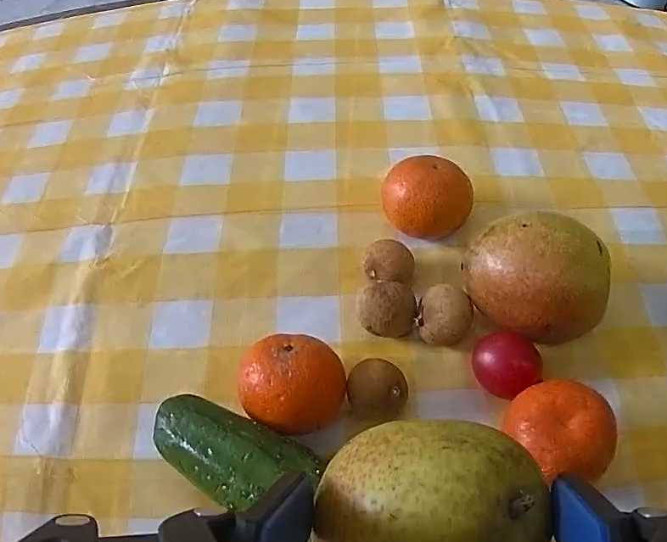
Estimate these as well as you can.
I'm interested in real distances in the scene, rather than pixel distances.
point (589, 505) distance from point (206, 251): 262mm
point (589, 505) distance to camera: 108mm
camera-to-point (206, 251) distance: 335mm
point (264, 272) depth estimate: 325mm
